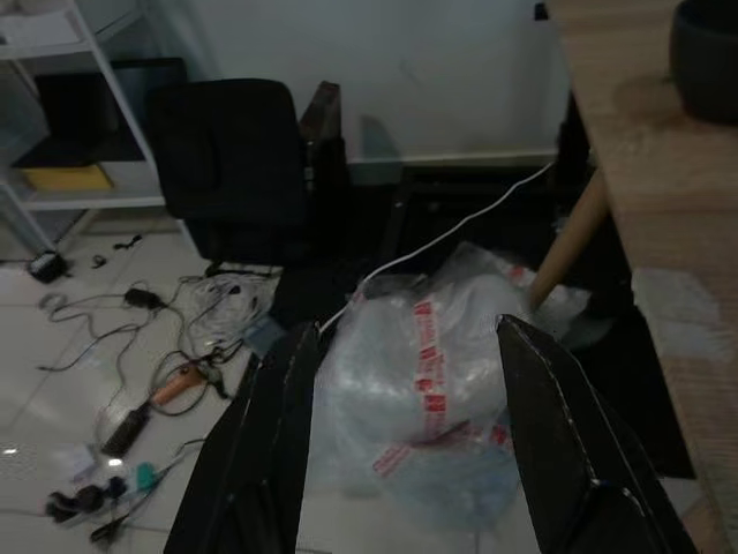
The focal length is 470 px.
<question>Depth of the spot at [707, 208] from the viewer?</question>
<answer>10.8 inches</answer>
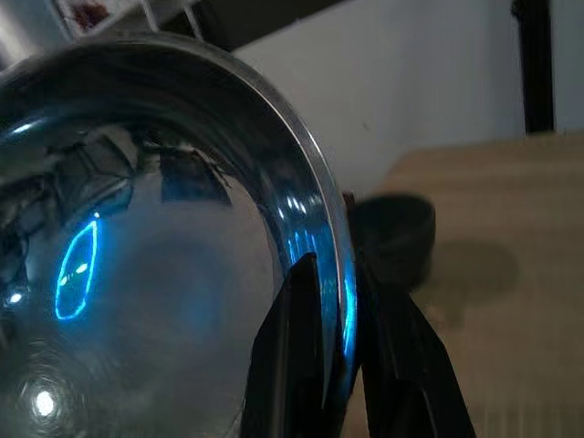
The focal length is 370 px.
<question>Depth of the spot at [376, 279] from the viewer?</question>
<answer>3.2 inches</answer>
